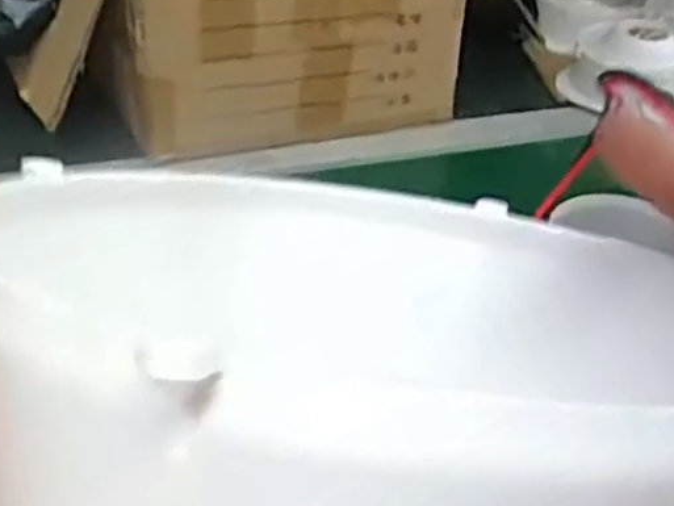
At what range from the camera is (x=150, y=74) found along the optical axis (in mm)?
731

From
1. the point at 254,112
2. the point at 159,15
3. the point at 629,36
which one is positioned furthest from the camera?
the point at 629,36

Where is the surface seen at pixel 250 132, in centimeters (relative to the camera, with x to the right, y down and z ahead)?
(-7.2, -10.1, 78.5)

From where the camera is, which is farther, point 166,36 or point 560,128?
point 560,128

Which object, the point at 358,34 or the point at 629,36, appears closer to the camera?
the point at 358,34

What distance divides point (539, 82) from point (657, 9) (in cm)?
16.2

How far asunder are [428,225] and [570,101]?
2.511 feet

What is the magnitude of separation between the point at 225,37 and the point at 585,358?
0.591 m

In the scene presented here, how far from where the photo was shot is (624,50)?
0.880 metres

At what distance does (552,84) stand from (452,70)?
0.152 m

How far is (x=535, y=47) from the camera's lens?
957 millimetres

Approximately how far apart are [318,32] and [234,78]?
0.079m

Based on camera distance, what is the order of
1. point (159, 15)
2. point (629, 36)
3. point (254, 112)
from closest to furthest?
point (159, 15) < point (254, 112) < point (629, 36)

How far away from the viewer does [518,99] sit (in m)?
0.958

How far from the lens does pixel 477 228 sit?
0.666 ft

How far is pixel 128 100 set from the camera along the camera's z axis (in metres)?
0.767

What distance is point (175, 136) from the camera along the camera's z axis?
761 millimetres

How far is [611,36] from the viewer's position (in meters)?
0.916

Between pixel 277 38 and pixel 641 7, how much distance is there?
46.3 centimetres

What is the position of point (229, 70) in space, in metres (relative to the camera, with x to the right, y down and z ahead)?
(-0.085, -0.146, 0.750)

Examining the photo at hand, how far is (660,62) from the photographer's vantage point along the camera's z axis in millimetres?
867

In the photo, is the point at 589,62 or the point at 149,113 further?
the point at 589,62

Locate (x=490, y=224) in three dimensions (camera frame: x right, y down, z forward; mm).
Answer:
(34, -6, 203)
